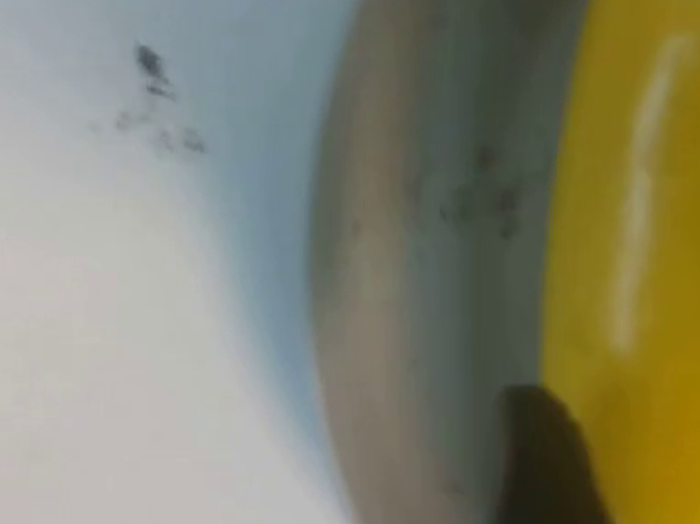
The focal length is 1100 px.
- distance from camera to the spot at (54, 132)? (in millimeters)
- The camera is 150 mm from the spot at (54, 132).
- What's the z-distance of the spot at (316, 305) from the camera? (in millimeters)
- I'd say 157 mm.
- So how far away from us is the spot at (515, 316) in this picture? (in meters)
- Its depth is about 0.160 m.
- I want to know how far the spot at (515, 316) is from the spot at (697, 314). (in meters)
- roughly 0.032 m
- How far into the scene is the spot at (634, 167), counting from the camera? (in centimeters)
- 13.1 cm from the camera.
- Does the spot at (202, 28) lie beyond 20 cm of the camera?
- No
